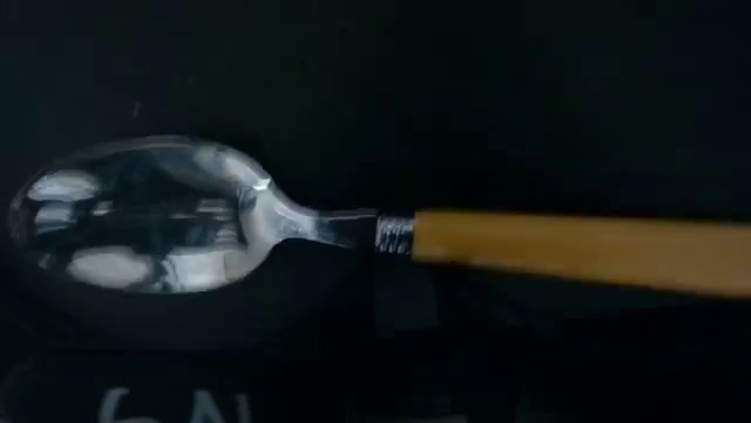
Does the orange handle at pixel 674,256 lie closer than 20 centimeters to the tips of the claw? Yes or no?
Yes.
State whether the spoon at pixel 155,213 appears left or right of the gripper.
left
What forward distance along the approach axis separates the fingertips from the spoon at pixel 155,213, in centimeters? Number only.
0.7
